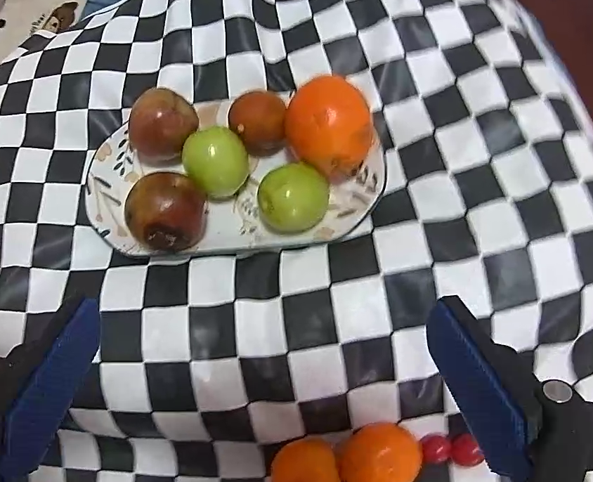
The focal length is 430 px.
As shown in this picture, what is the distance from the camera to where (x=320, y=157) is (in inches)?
14.42

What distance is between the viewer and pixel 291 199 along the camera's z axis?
35.7 cm

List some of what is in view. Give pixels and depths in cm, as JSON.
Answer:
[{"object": "patterned oval plate", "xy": [105, 194], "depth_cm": 40.9}, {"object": "small reddish fruit", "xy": [258, 122], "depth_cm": 38.8}]

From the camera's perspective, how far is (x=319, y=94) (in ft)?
1.180

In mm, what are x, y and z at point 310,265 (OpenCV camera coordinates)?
(11, 20, 359)

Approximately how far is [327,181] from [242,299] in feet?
0.446

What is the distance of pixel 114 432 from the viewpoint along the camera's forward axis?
35.1cm

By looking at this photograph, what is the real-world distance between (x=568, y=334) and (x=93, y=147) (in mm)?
500

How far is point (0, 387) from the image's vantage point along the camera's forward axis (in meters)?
0.075

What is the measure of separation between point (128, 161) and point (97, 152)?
35 millimetres

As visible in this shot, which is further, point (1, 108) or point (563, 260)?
point (1, 108)

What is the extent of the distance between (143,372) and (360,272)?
195 millimetres

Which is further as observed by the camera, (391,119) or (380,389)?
(391,119)

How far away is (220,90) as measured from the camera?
1.430ft

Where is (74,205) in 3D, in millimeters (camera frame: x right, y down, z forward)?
(-224, -31, 399)

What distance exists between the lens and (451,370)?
0.362 feet

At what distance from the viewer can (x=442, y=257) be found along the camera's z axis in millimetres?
331

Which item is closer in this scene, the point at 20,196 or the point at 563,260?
the point at 563,260
